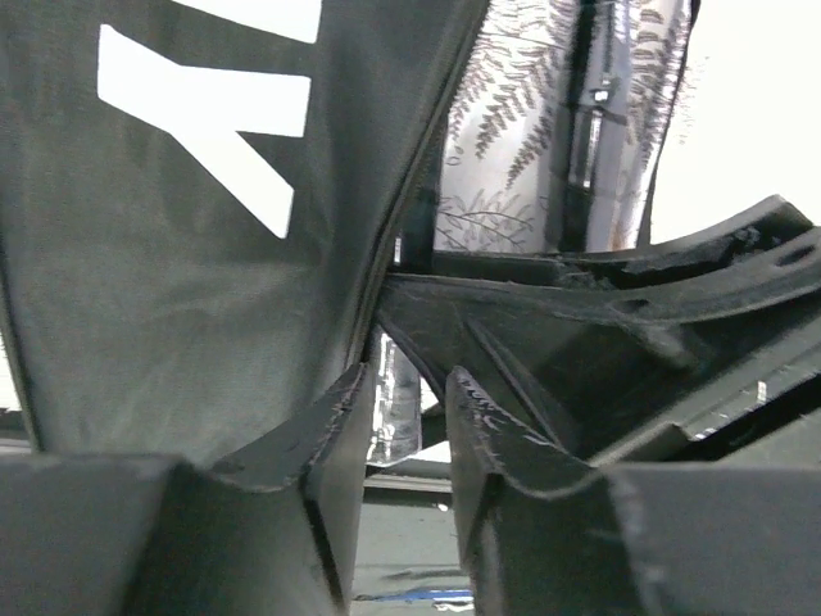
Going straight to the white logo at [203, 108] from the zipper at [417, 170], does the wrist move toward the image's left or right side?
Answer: left
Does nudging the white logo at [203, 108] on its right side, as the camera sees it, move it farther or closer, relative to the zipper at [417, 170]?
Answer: farther
